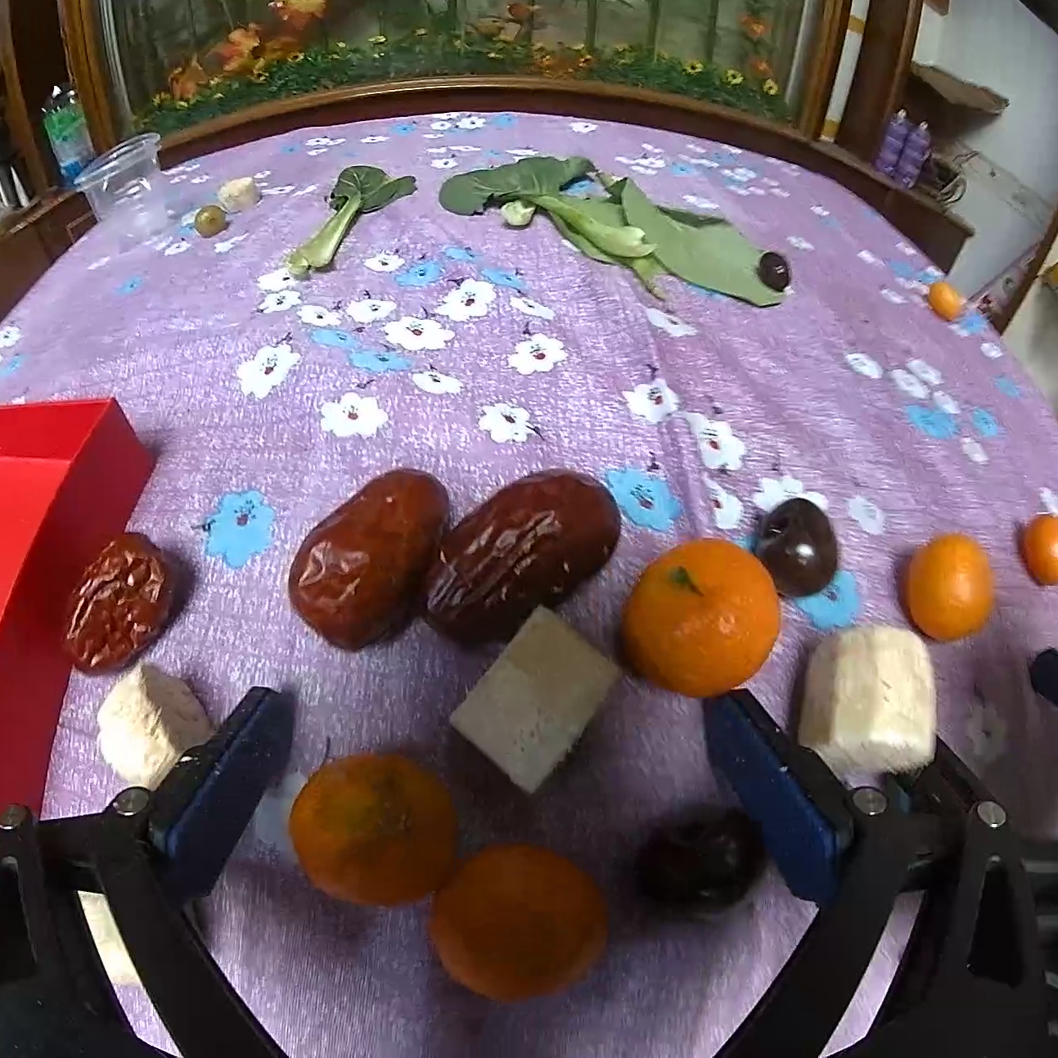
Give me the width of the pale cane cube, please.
Approx. 2.1 cm.

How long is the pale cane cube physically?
Approx. 3.0 cm.

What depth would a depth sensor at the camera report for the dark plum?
Approx. 8.0 cm.

